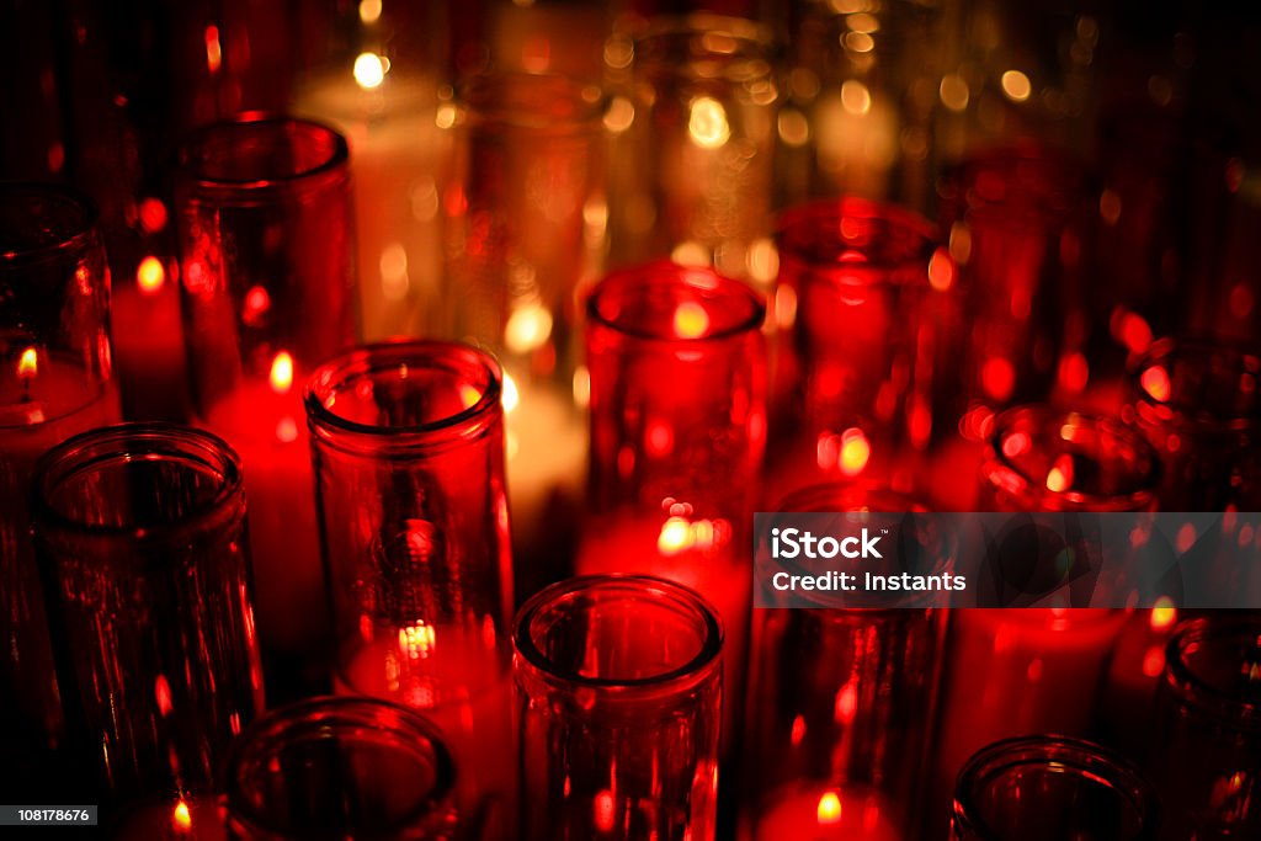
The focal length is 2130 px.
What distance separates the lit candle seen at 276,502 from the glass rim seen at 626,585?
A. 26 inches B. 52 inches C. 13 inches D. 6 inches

D.

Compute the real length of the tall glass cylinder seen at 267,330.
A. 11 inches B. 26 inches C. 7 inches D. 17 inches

C.

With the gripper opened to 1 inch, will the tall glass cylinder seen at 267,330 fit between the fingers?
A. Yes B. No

B.

